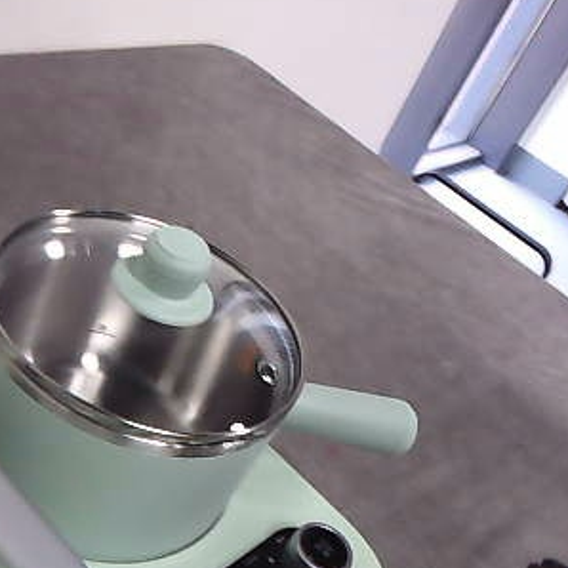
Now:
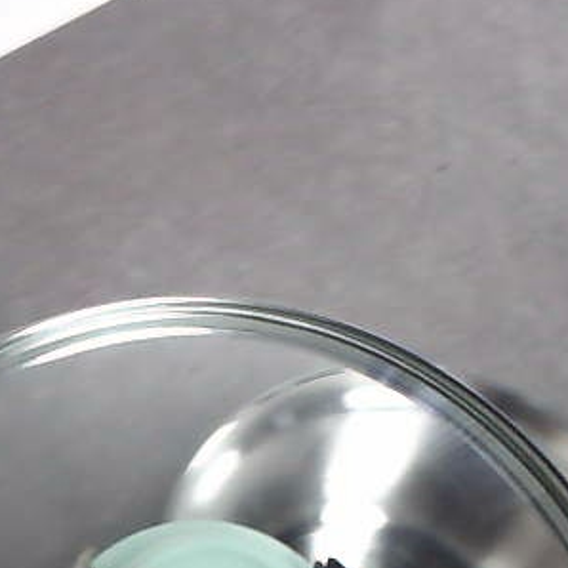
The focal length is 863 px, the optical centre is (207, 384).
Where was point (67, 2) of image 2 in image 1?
out of view
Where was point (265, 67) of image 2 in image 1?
[74, 132]
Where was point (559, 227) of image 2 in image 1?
[262, 279]
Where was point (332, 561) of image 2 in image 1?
moved
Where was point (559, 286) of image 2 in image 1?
hidden
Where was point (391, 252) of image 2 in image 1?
hidden
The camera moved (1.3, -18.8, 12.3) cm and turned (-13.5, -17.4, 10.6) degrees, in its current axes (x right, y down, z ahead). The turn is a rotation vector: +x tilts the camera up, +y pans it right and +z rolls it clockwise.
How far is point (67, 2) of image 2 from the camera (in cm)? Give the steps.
Match in image 1: out of view, so can't triangulate
Depth by eye ≈ 64.2 cm
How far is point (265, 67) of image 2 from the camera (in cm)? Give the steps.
Match in image 1: (74, 132)
Lens distortion: small
Without the rotation = (74, 132) rotated by (13.5, 17.4, -10.6) degrees = (269, -99)
Parallax in y = -99 − 67 = -166 px
Pixels from centre = -99 − 384 = -483 px
Depth = (focal length × move down − pixels from centre × move ahead) ÷ parallax = (863 × (-18.8) − (-483) × 12.3) ÷ (-166) = (-16224.4 − (-5940.9)) ÷ (-166) = -10283.5 ÷ (-166) = 61.9 cm
